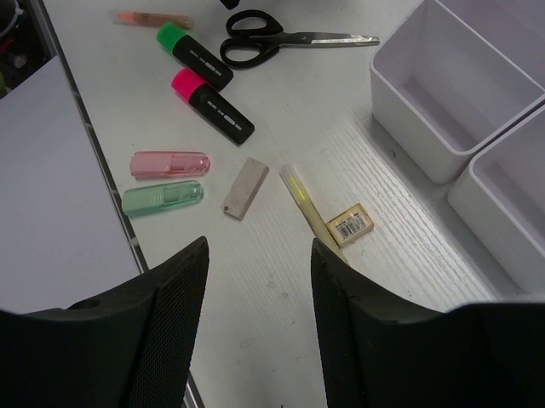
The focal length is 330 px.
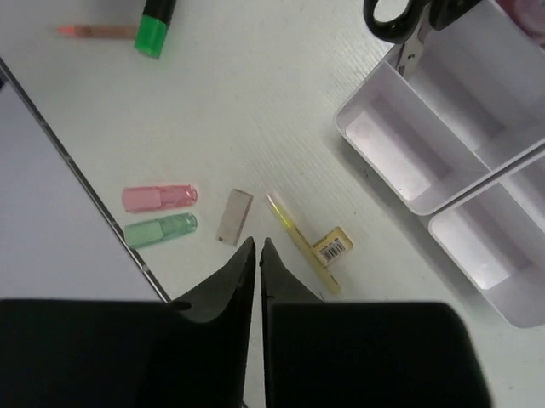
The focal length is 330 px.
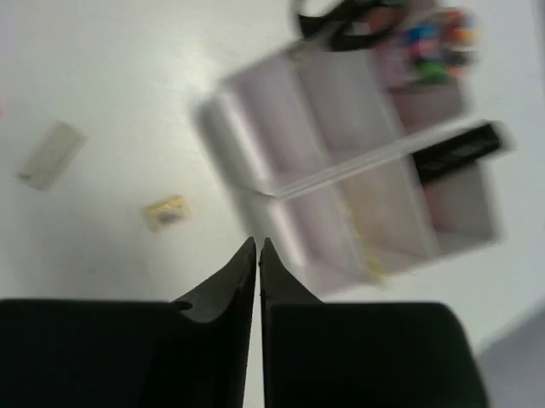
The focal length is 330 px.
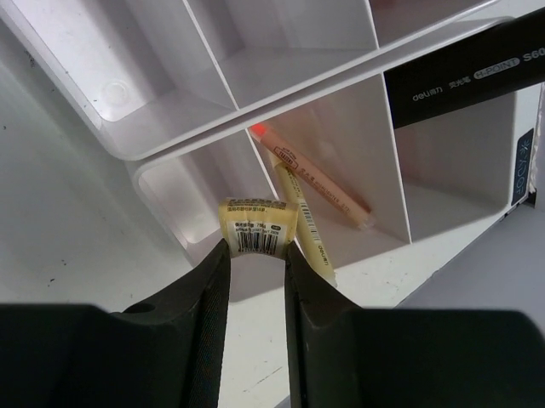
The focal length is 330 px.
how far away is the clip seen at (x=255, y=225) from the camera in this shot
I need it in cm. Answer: I'd say 13.8 cm.
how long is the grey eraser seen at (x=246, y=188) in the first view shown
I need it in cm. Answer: I'd say 5.5 cm.
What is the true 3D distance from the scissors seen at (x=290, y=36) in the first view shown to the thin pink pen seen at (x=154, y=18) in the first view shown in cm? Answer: Somewhere around 17.4 cm.
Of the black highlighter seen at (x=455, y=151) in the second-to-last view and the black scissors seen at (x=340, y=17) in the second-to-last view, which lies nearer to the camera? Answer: The black scissors is closest.
